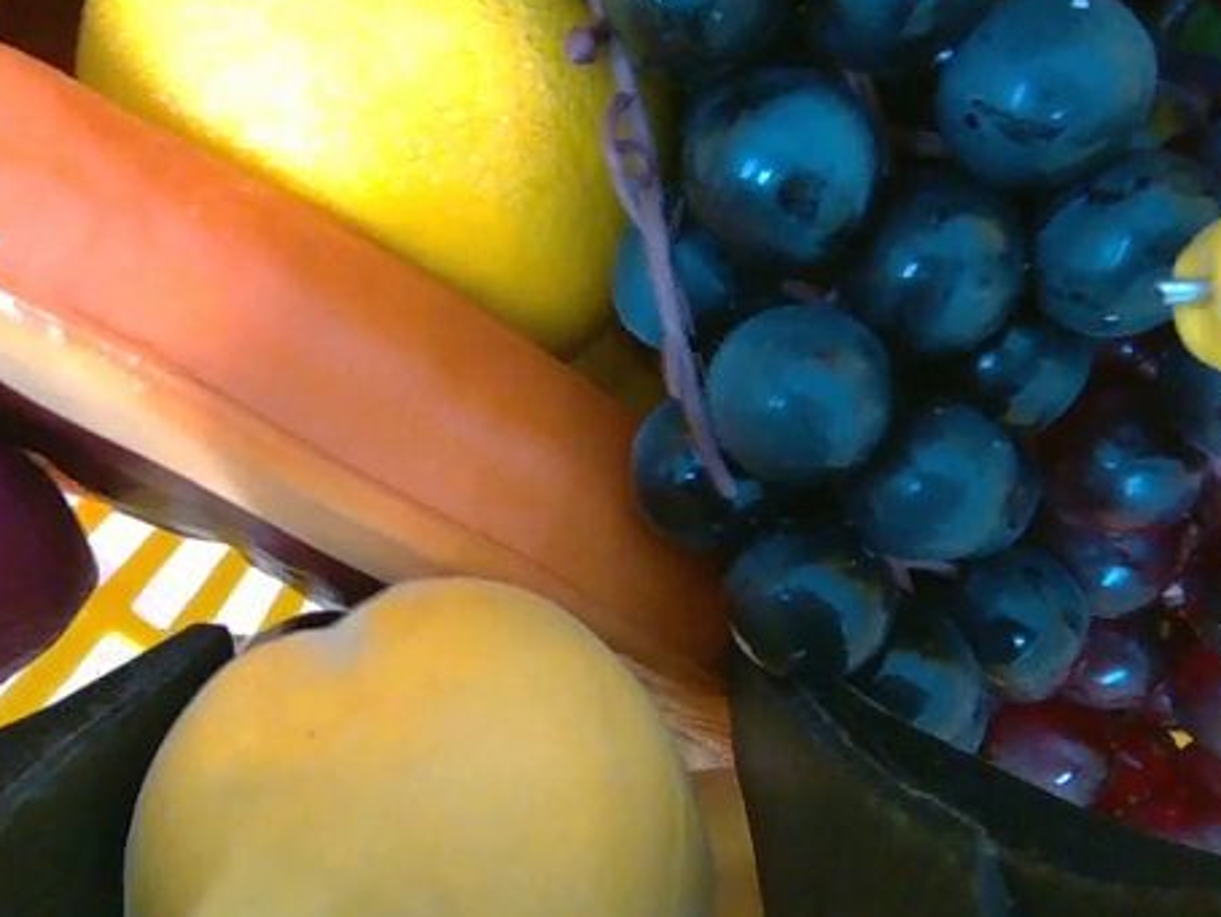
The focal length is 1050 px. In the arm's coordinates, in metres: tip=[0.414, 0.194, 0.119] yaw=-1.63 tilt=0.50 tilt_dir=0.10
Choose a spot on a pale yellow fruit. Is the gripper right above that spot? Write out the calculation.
Pale yellow fruit: at (423, 875)
Where the gripper would land: (476, 654)
Error right in the image ≈ 0.002 m
Error up in the image ≈ 0.012 m, ignoring height (the point only appears below the landing spot because of the viewpoint)
Image right, in the arm's axes = (cos(yaw), sin(yaw)) = (cos(-1.63), sin(-1.63)) = (-0.059, -0.998)
Image up, in the arm's axes = (-sin(yaw), cos(yaw)) = (0.998, -0.059)
Move = error right * image right + error up * image up = 0.002 * (-0.059, -0.998) + 0.012 * (0.998, -0.059) = (0.012, -0.003) m
Goal = tip + move = (0.414, 0.194) + (0.012, -0.003) = (0.426, 0.191) m
Distance to move = sqrt(0.012^2 + (-0.003)^2) = 0.012 m
Lined up (within 0.02 m)? 0.012 < 0.02, so yes
